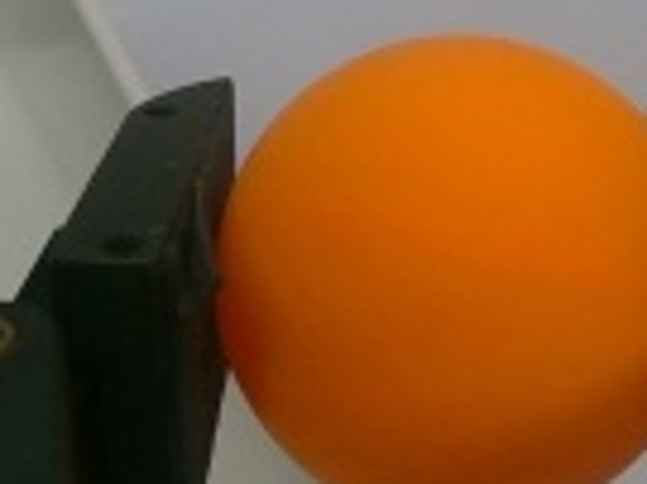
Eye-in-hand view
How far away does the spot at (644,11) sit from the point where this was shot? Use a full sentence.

The camera sees the spot at (644,11) at a depth of 28.3 cm.

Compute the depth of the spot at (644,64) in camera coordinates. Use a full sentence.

The estimated depth of the spot at (644,64) from the camera is 27.5 cm.

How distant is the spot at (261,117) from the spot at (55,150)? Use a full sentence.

The estimated distance from the spot at (261,117) to the spot at (55,150) is 5.1 cm.

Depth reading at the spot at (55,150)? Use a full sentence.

The spot at (55,150) sits 24.5 cm from the camera.

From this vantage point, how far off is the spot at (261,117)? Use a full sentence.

The camera sees the spot at (261,117) at a depth of 26.0 cm.

